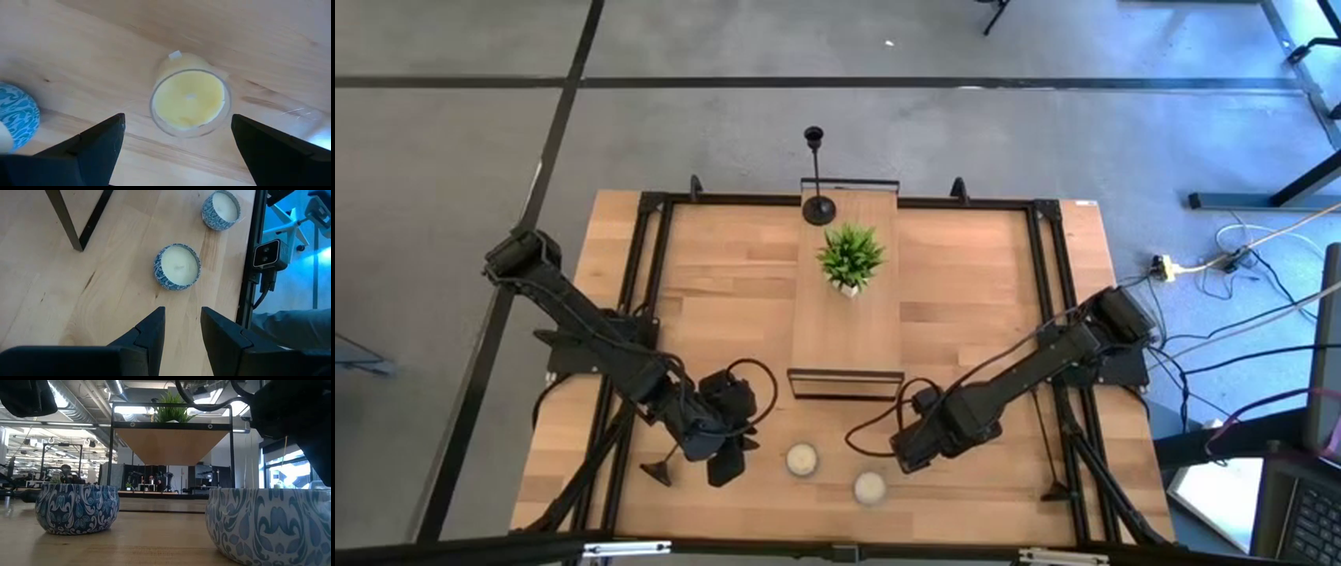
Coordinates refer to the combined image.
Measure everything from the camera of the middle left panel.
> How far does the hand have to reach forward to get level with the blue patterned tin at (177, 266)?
around 12.1 centimetres
